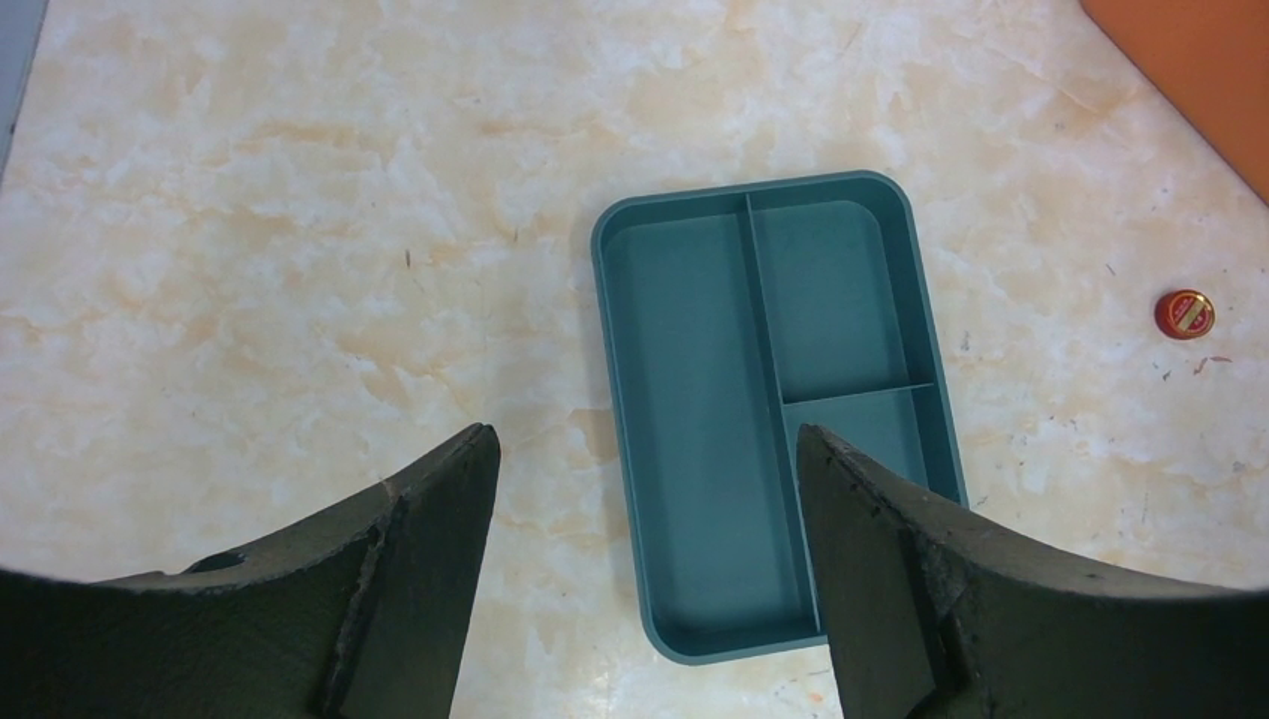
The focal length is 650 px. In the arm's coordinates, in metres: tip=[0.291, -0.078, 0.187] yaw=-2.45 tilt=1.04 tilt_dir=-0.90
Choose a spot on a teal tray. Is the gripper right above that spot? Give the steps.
Teal tray: pixel (763, 298)
Going straight down, the gripper lands at: (636, 459)
Offset right in the image ≈ 0.062 m
Offset up in the image ≈ 0.078 m
Image right, in the arm's axes = (cos(yaw), sin(yaw)) = (cos(-2.45), sin(-2.45)) = (-0.770, -0.638)
Image up, in the arm's axes = (-sin(yaw), cos(yaw)) = (0.638, -0.770)
Move = offset right × image right + offset up × image up = 0.062 × (-0.770, -0.638) + 0.078 × (0.638, -0.770) = (0.002, -0.100) m
Goal = tip + move = (0.291, -0.078) + (0.002, -0.100) = (0.293, -0.178) m
Length of the move = √(0.002² + (-0.100)²) = 0.100 m
Lined up (within 0.02 m)? 0.100 ≥ 0.02, so no
